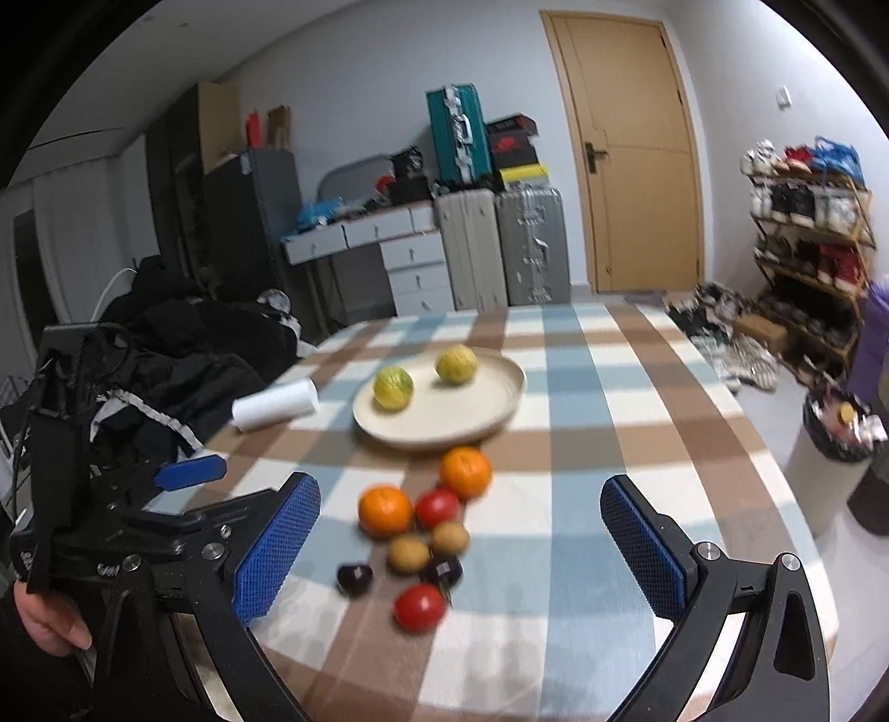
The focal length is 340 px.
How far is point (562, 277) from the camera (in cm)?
174.1
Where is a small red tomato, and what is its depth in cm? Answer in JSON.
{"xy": [421, 605], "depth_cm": 16.3}
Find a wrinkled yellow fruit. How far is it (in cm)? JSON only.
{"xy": [458, 364], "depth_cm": 40.7}
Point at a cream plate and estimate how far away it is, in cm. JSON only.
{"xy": [443, 415], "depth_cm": 37.7}
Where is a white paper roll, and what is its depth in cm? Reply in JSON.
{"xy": [282, 402], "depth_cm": 41.6}
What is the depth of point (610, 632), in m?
0.143
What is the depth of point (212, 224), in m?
1.738
